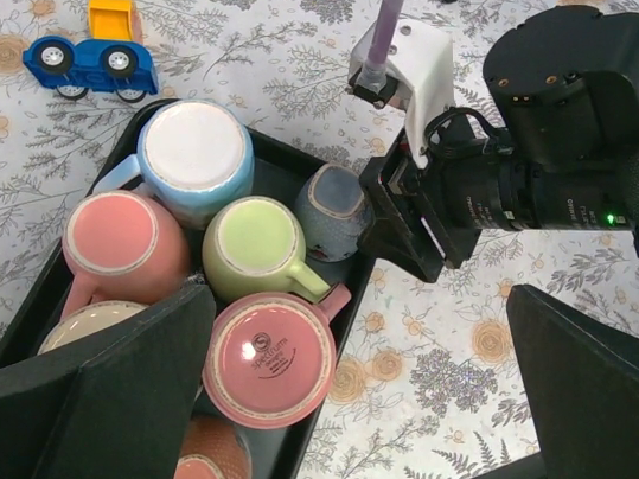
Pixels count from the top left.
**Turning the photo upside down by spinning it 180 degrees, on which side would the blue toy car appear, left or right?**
Right

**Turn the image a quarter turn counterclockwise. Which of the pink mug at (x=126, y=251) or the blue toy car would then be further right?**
The pink mug

